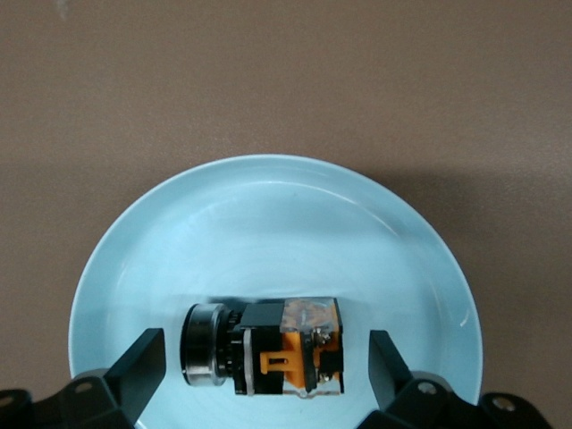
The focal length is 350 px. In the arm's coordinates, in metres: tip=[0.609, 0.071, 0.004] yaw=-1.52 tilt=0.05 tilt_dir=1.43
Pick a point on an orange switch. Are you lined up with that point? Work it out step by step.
Orange switch: pixel (267, 358)
Where the gripper would land: (267, 349)
Error right in the image: about 0.003 m
Error up in the image: about 0.008 m (as if seen from straight overhead; perspective puts the point's pixel below the landing spot)
Image right, in the arm's axes = (cos(yaw), sin(yaw)) = (cos(-1.52), sin(-1.52)) = (0.051, -0.999)
Image up, in the arm's axes = (-sin(yaw), cos(yaw)) = (0.999, 0.051)
Move = error right * image right + error up * image up = 0.003 * (0.051, -0.999) + 0.008 * (0.999, 0.051) = (0.008, -0.003) m
Target = tip + move = (0.609, 0.071) + (0.008, -0.003) = (0.617, 0.068) m
Distance to move = sqrt(0.008^2 + (-0.003)^2) = 0.009 m
Lined up (within 0.02 m)? 0.009 < 0.02, so yes
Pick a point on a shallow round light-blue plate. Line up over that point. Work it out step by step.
Shallow round light-blue plate: pixel (267, 223)
Where the gripper would land: (267, 349)
Error right in the image: about 0.002 m
Error up in the image: about 0.059 m
Image right, in the arm's axes = (cos(yaw), sin(yaw)) = (cos(-1.52), sin(-1.52)) = (0.051, -0.999)
Image up, in the arm's axes = (-sin(yaw), cos(yaw)) = (0.999, 0.051)
Move = error right * image right + error up * image up = 0.002 * (0.051, -0.999) + 0.059 * (0.999, 0.051) = (0.059, 0.001) m
Target = tip + move = (0.609, 0.071) + (0.059, 0.001) = (0.668, 0.072) m
Distance to move = sqrt(0.059^2 + 0.001^2) = 0.059 m
Lined up to begin with (within 0.02 m)? 0.059 >= 0.02, so no
